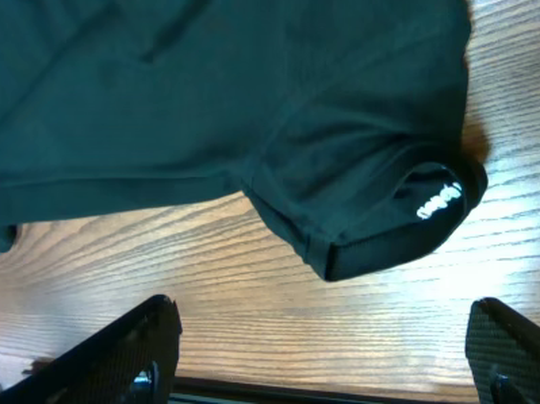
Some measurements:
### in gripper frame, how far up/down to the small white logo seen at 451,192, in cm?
Move 4.2 cm down.

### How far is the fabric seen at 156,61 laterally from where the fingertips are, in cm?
I'd say 10.7 cm left.

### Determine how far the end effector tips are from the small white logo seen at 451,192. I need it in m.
0.156 m from the fingertips.

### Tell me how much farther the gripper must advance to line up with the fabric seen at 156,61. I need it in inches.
About 8.2 in along the axis.

